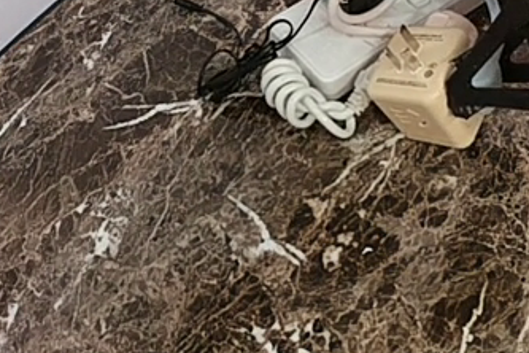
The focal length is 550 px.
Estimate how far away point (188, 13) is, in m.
0.463
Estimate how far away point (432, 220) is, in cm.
34.3
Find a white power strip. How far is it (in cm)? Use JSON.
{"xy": [332, 56], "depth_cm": 37.8}
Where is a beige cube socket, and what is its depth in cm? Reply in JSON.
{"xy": [413, 67], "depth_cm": 32.6}
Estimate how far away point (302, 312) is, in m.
0.325
